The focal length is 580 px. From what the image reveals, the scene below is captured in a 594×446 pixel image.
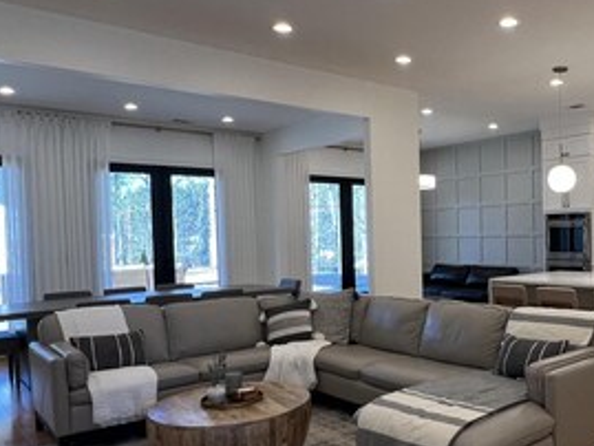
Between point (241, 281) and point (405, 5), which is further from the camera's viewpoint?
point (241, 281)

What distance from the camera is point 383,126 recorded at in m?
6.57

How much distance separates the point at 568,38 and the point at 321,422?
3790mm

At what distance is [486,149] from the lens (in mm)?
9835

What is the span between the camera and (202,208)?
9.55 m

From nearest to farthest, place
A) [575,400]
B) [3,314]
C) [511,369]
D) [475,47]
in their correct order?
[575,400], [511,369], [475,47], [3,314]

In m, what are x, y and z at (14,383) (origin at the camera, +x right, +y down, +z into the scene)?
(-2.51, 1.55, 6.30)

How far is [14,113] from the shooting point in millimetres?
7994

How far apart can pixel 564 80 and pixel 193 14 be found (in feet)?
12.7

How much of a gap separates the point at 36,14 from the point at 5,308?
3.06 metres

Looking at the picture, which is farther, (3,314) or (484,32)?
(3,314)

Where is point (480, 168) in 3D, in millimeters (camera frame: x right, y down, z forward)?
(3376, -974, 9945)

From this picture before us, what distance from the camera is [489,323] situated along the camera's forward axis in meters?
3.95

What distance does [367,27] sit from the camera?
476 centimetres

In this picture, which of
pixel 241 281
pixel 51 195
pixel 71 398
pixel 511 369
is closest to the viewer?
pixel 511 369

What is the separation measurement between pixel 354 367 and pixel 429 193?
748 cm

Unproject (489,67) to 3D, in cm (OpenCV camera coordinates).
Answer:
(199, -158, 560)

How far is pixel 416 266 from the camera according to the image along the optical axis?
6.64 meters

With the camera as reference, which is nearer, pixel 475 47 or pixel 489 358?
pixel 489 358

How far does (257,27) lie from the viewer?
500cm

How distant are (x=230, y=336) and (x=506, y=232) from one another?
594 centimetres

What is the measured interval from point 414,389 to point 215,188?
6.67 meters

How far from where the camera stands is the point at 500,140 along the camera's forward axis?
9.57 meters
